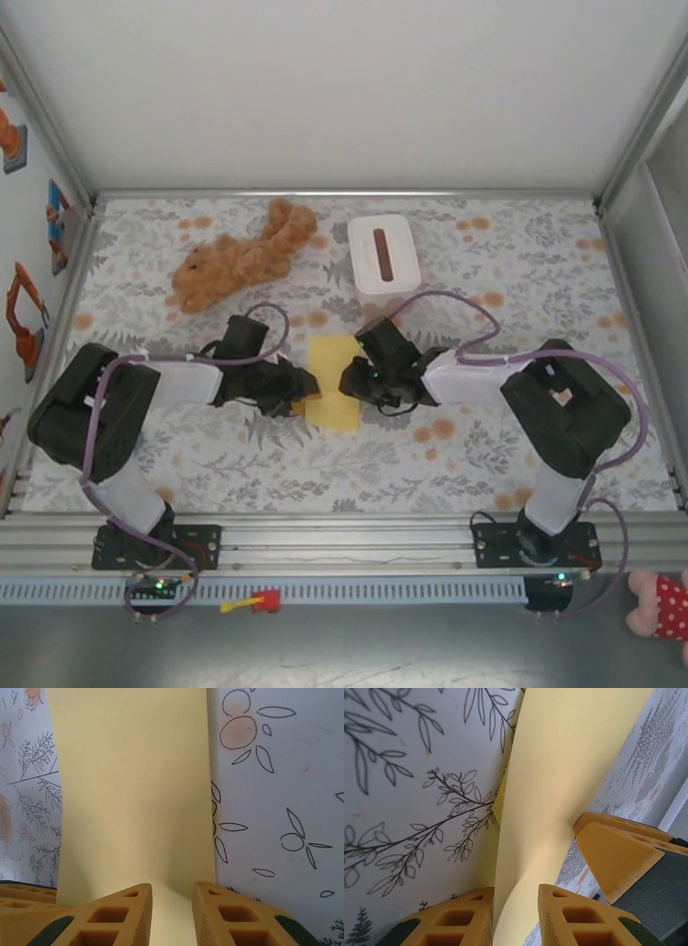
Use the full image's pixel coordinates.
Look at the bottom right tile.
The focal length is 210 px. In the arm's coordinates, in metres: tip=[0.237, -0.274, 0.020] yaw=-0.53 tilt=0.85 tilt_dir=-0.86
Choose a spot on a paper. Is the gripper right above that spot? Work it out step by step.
Paper: pixel (559, 790)
Going straight down, the gripper lands at: (504, 884)
Offset right in the picture ≈ 0.041 m
Offset up in the picture ≈ 0.030 m
Picture right, in the arm's axes = (cos(yaw), sin(yaw)) = (cos(-0.53), sin(-0.53)) = (0.863, -0.506)
Picture up, in the arm's axes = (-sin(yaw), cos(yaw)) = (0.506, 0.863)
Move = offset right × picture right + offset up × picture up = 0.041 × (0.863, -0.506) + 0.030 × (0.506, 0.863) = (0.051, 0.005) m
New position = tip + move = (0.237, -0.274) + (0.051, 0.005) = (0.288, -0.269) m
Distance to move = √(0.051² + 0.005²) = 0.051 m
Lined up (within 0.02 m)? 0.051 ≥ 0.02, so no
